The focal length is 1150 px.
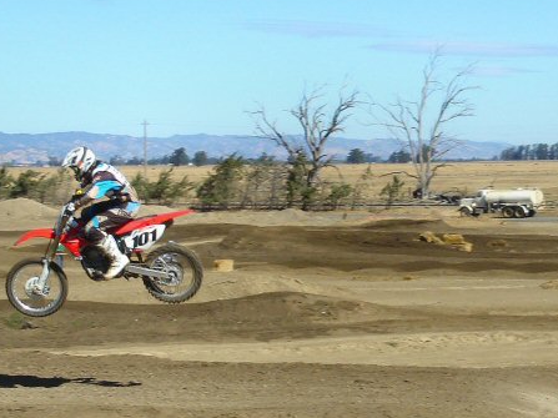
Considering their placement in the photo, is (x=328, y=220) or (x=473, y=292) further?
(x=328, y=220)

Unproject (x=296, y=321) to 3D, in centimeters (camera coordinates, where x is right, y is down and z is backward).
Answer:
(48, 306, -3142)

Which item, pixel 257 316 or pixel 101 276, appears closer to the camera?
pixel 101 276

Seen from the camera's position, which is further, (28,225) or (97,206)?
(28,225)

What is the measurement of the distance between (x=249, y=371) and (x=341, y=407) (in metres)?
4.20

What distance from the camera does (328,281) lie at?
4264cm

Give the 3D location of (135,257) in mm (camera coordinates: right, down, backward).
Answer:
(-1873, 643, -15401)

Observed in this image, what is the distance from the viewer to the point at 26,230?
6177 centimetres

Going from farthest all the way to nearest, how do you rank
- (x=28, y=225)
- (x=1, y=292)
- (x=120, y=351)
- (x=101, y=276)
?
(x=28, y=225)
(x=1, y=292)
(x=120, y=351)
(x=101, y=276)

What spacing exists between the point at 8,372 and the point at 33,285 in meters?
4.00

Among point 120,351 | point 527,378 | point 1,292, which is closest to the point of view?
point 527,378

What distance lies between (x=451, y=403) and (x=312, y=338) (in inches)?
534

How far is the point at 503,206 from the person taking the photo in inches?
3007

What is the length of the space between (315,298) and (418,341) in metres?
5.85

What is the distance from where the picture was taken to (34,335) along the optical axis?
28.9 metres

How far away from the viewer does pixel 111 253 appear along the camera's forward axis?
595 inches

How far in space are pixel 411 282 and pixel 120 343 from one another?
15.9m

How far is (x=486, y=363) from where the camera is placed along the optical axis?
2461 centimetres

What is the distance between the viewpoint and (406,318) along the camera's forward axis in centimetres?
3206

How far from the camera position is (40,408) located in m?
15.4

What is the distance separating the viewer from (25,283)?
16.3 metres

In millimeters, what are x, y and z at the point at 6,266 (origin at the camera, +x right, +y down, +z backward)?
(-9849, 2101, -43091)

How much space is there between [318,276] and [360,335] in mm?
14569
